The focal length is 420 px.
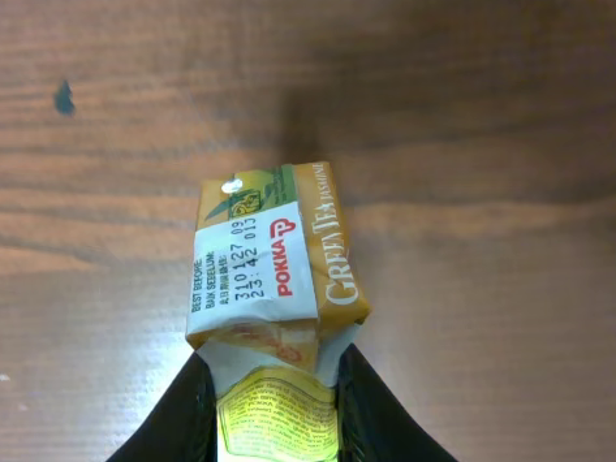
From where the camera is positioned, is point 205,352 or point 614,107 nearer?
point 205,352

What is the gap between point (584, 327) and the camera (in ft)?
0.67

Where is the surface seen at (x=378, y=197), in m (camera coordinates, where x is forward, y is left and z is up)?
(0.199, -0.032, 0.016)

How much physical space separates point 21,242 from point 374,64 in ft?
0.62

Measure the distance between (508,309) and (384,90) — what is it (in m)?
0.12

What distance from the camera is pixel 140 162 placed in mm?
194

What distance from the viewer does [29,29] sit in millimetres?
189

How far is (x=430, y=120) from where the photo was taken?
0.20 m

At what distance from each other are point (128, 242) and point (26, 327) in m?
0.07

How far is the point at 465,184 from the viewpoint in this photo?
20.0cm

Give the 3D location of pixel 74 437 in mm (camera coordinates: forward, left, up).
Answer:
(200, 116, -104)

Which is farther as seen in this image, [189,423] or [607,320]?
[607,320]

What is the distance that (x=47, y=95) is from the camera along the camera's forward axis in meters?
0.19

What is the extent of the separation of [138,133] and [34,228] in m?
0.07

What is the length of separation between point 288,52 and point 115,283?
0.14m

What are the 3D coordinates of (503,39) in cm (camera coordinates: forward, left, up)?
(19.7, -8.7, 8.6)

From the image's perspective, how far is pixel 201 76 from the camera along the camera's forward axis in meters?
0.19

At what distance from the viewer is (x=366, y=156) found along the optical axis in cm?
19.8

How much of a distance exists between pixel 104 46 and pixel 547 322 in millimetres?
244

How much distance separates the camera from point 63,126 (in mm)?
192
